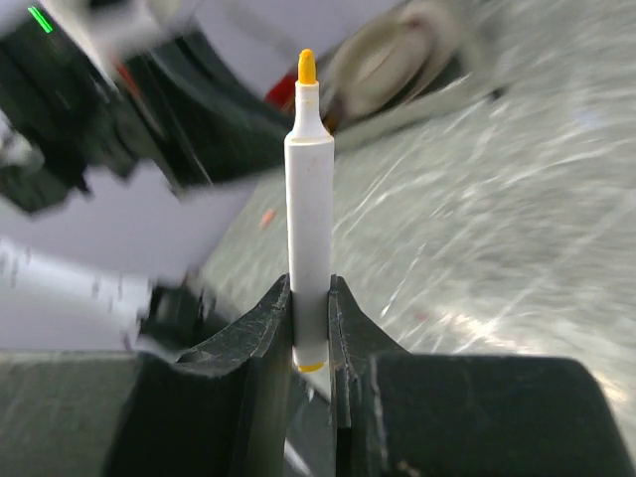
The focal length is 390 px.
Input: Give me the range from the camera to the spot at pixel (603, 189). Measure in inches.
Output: 14.2 inches
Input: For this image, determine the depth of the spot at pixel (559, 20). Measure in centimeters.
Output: 51.9 centimeters
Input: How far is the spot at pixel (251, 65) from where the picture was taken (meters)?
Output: 0.854 meters
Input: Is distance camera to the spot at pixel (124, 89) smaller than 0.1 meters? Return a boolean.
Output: False
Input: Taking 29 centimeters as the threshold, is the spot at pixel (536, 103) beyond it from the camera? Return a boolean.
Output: True
